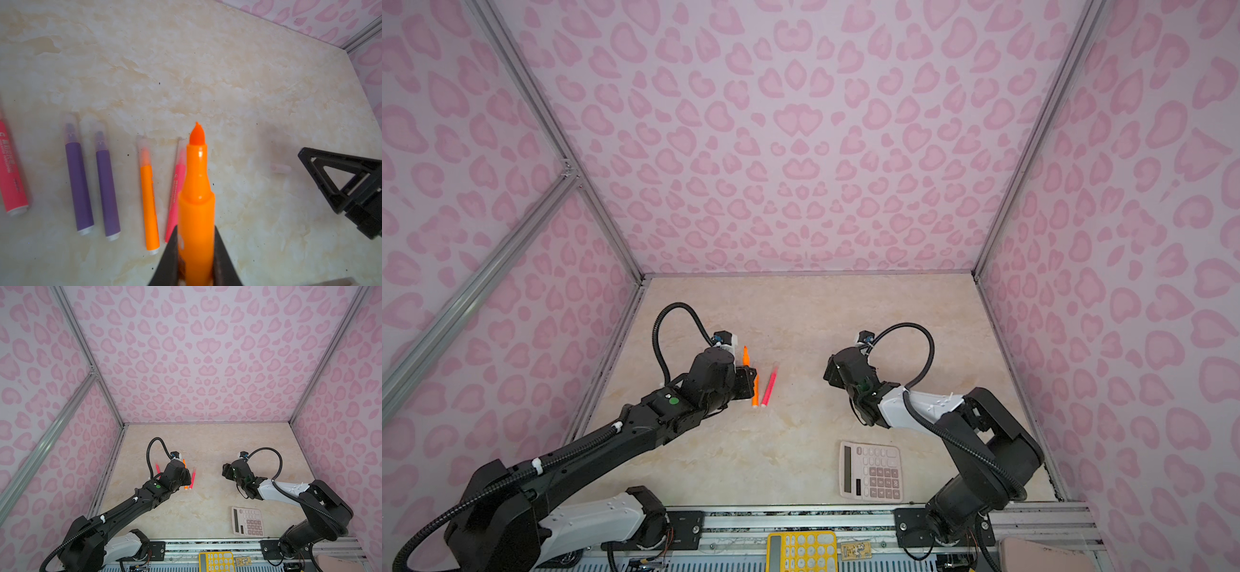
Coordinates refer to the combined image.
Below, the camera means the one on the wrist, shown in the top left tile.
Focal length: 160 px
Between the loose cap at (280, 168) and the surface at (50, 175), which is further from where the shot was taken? The loose cap at (280, 168)
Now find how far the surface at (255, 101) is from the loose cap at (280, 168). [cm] 13.6 cm
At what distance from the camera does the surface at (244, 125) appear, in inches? 12.1 in
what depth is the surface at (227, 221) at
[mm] 239 mm
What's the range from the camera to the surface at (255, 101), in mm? 336 mm
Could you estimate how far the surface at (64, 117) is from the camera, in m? 0.210 m
